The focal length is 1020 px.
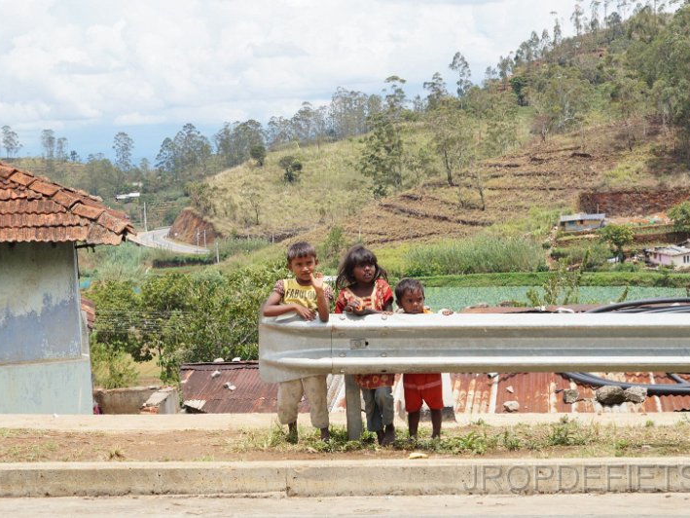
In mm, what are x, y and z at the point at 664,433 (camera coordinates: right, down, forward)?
(1948, 1066, 6227)

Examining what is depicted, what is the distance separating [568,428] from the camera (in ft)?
20.8

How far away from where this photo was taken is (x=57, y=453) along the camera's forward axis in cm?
616

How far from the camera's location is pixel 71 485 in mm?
5433

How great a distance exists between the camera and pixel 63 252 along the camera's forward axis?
1298cm

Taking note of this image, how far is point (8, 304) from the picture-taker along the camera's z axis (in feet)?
41.9

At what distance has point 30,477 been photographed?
547 centimetres

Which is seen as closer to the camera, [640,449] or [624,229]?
[640,449]

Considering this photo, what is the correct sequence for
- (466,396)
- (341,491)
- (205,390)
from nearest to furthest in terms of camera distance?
(341,491), (466,396), (205,390)

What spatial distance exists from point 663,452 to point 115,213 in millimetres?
8787

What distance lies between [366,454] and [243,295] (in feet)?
87.1

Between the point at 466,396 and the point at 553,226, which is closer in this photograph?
the point at 466,396

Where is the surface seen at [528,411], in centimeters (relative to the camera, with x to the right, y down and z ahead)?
(193, 160, 1068)

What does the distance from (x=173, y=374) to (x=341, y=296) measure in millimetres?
30509

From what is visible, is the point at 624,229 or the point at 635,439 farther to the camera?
the point at 624,229

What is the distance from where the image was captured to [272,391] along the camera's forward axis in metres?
15.3

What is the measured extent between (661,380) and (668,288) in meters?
50.3

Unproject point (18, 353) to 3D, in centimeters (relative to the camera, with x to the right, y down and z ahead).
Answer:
(-417, 121, 1291)

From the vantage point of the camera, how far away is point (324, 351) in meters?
5.86

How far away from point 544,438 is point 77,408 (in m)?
8.44

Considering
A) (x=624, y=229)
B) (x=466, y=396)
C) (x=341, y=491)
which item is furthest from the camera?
(x=624, y=229)

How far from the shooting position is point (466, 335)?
18.7 ft

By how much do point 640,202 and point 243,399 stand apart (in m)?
69.2
